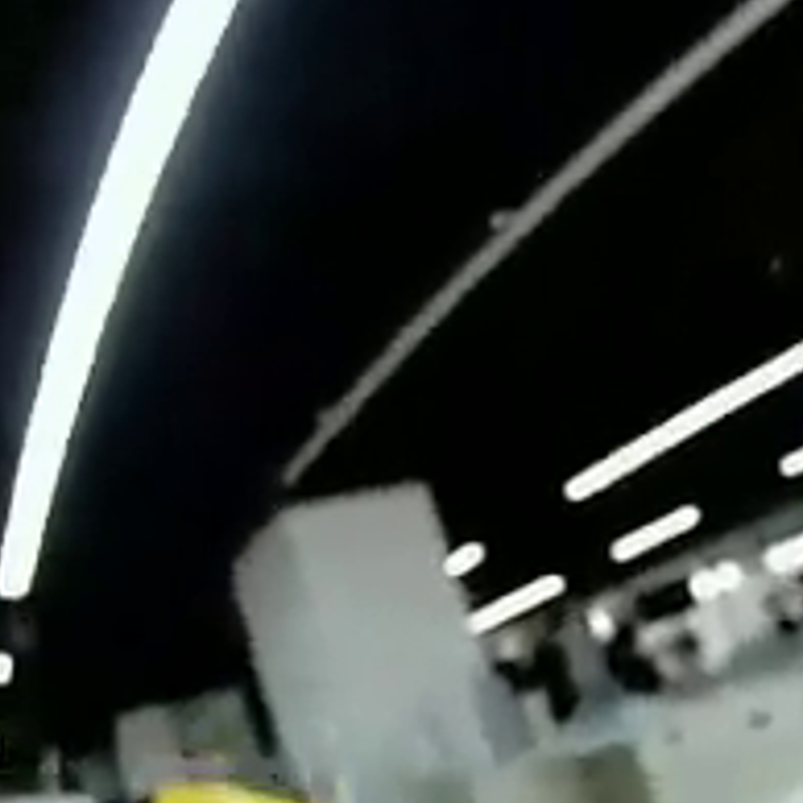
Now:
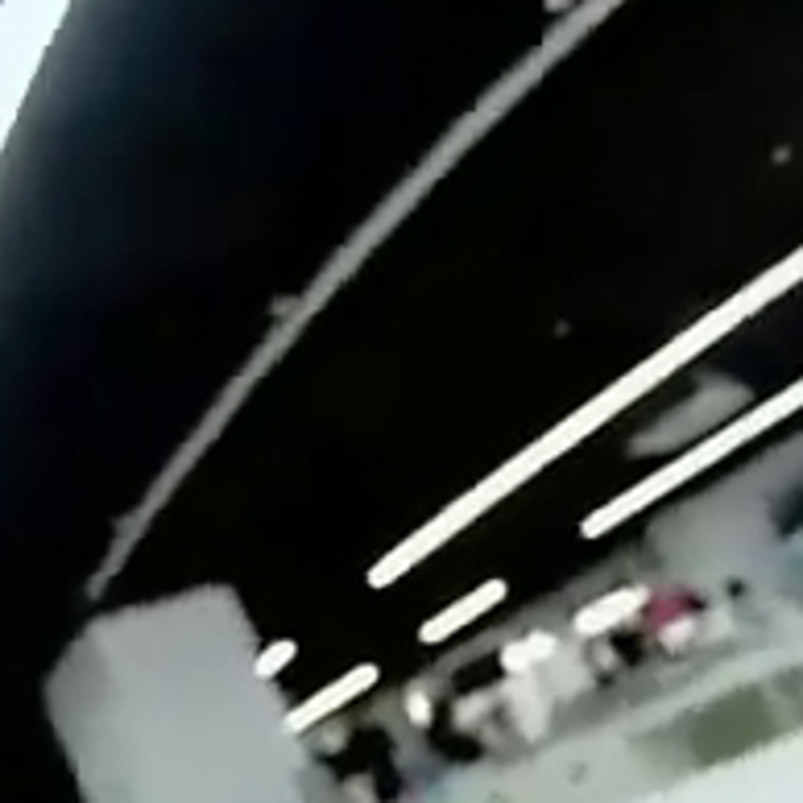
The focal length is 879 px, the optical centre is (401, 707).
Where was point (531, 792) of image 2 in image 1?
[706, 733]
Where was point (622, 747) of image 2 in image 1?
[801, 703]
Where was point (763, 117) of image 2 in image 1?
out of view
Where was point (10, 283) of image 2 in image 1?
[219, 178]
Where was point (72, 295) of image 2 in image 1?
[283, 194]
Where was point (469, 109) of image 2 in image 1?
[697, 40]
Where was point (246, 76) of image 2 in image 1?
out of view
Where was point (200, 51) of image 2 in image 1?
out of view
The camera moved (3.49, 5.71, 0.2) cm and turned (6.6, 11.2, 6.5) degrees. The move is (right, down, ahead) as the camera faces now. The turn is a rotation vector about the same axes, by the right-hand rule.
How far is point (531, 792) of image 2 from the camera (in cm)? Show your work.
Same point in image 1: (706, 733)
Lens distortion: too large to triangulate
Estimated depth ≈ 306.7 cm
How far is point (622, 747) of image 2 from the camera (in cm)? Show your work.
Same point in image 1: (801, 703)
Lens distortion: too large to triangulate
Estimated depth ≈ 281.2 cm
